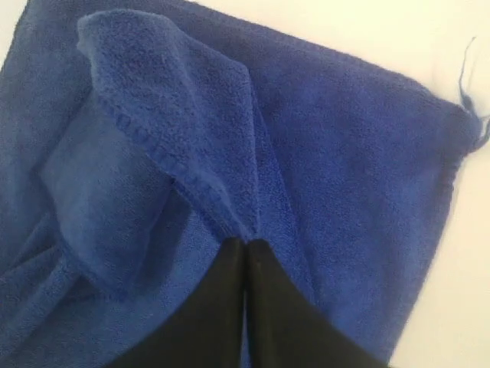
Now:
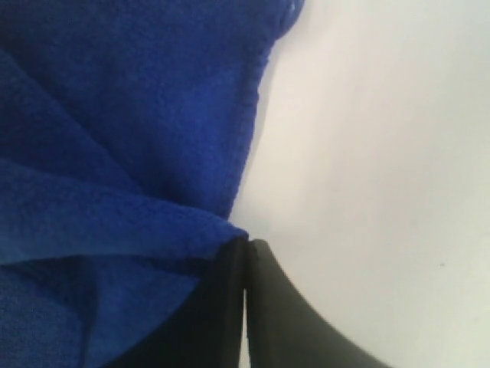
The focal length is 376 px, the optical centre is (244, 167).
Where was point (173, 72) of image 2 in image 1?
[396, 173]
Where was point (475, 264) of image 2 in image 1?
out of view
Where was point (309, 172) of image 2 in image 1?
out of view
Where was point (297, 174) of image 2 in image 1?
[486, 253]
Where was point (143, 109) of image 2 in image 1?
[374, 195]
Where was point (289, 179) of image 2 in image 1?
[479, 257]
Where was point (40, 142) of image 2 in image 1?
[308, 209]
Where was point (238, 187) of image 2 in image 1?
[439, 256]
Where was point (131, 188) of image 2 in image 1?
[360, 245]
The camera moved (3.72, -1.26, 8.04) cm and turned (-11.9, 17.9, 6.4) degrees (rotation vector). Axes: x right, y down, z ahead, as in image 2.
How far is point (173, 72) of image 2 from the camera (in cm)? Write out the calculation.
Same point in image 1: (396, 173)
Lens distortion: small
Without the rotation = (396, 173) rotated by (11.9, -17.9, -6.4) degrees = (268, 86)
Parallax in x = 268 - 173 = 95 px
Pixels from centre = 268 - 244 = 24 px
Depth = (focal length * move right - pixels from centre * move ahead) / parallax = (376 * 3.72 - 24 * 8.04) / 95 = (1398.72 - 192.96) / 95 = 1205.76 / 95 = 12.7 cm
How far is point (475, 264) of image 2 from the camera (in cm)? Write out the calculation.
Same point in image 1: out of view, so can't triangulate
Estimated depth ≈ 14.9 cm
